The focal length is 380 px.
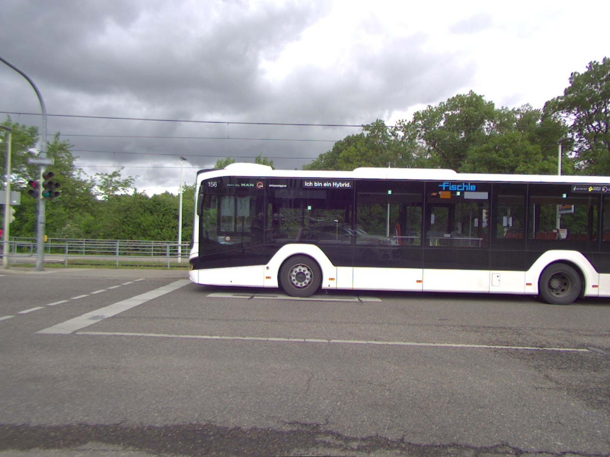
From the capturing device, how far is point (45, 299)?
25.0 feet

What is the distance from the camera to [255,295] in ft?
28.5

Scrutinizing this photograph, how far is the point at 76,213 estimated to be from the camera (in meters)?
31.6

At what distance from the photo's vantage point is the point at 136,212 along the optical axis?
28.7m

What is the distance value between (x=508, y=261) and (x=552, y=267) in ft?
3.30

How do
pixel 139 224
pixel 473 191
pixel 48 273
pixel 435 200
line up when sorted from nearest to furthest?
pixel 473 191, pixel 435 200, pixel 48 273, pixel 139 224

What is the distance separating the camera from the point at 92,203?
34.5m

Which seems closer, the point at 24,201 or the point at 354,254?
the point at 354,254

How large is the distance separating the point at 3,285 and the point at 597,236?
14.7 m

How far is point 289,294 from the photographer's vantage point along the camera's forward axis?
885 centimetres

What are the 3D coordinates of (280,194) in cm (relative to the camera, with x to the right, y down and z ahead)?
(-56, -74, 866)

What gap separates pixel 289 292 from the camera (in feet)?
28.9

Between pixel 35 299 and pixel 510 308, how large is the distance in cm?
966

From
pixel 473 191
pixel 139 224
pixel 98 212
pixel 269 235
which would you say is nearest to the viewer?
pixel 473 191

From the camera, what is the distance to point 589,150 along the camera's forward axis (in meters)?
55.3

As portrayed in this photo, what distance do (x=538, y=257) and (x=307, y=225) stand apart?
5721 millimetres

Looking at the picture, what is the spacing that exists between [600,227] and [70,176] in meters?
36.5

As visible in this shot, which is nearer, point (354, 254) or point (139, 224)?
point (354, 254)

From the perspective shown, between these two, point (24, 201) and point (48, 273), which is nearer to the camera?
point (48, 273)

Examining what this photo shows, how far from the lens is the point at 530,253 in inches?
337

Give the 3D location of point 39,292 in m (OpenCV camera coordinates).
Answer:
(-5.85, 1.36, 8.39)

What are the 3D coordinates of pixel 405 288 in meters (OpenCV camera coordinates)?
(2.33, 1.33, 8.66)

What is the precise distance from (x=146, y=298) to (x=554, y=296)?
361 inches
